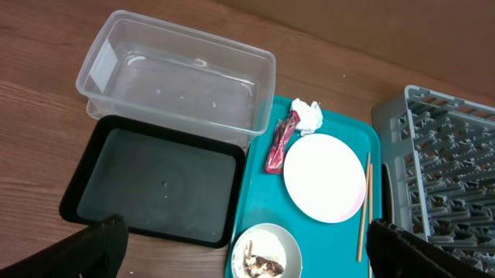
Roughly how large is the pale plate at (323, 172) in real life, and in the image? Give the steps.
Physical size ≈ 18.8 cm
Edges: (292, 145), (356, 210)
Size in pixels = sqrt((356 - 292)^2 + (210 - 145)^2) = 91 px
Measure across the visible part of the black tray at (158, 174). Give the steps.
Physical size ≈ 27.3 cm
Edges: (78, 165), (237, 196)
Size in pixels = sqrt((237 - 78)^2 + (196 - 165)^2) = 162 px
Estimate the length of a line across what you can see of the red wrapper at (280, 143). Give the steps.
Physical size ≈ 13.5 cm
Edges: (270, 173), (292, 110)
Size in pixels = sqrt((292 - 270)^2 + (173 - 110)^2) = 67 px
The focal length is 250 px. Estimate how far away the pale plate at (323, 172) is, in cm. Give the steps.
Distance from the camera = focal length * physical size / size in pixels = 250 * 18.8 / 91 = 51.6 cm
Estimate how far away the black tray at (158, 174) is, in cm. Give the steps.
Distance from the camera = focal length * physical size / size in pixels = 250 * 27.3 / 162 = 42.1 cm
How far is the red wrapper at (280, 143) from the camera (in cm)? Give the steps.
Distance from the camera = focal length * physical size / size in pixels = 250 * 13.5 / 67 = 50.4 cm
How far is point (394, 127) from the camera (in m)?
0.562
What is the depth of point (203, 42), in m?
0.493
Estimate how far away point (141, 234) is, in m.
0.418
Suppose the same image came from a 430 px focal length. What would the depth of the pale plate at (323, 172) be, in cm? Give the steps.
Distance from the camera = focal length * physical size / size in pixels = 430 * 18.8 / 91 = 88.8 cm
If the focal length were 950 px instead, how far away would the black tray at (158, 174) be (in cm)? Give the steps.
Distance from the camera = focal length * physical size / size in pixels = 950 * 27.3 / 162 = 160.1 cm
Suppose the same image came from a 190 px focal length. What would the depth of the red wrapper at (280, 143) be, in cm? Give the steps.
Distance from the camera = focal length * physical size / size in pixels = 190 * 13.5 / 67 = 38.3 cm
